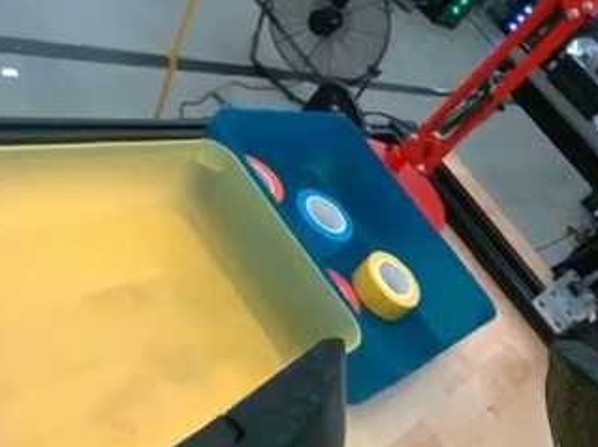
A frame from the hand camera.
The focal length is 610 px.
For the yellow bin seen at (x=53, y=295) to get to the yellow tape roll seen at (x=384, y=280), it must be dragged across the image to the right.
Compared with the yellow bin seen at (x=53, y=295), the yellow tape roll is, in distance from the camera, farther.
